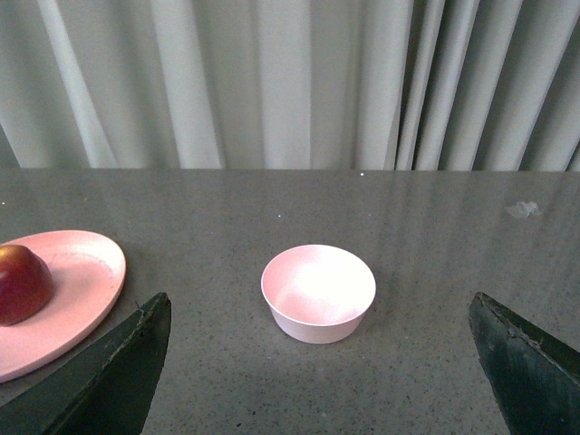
If I'm looking through this camera, how far away is pixel x=57, y=127? No need to be exact.
Roughly 73 centimeters

Check the photo: how much farther is pixel x=398, y=76 than pixel x=542, y=277? No need to be exact.
Roughly 13 centimeters

What's the length of the vector from pixel x=462, y=298 to pixel x=57, y=127? No need to be exact.
Roughly 80 centimeters

What distance separates pixel x=542, y=277 from pixel x=111, y=30? No need to be exact.
Roughly 75 centimeters

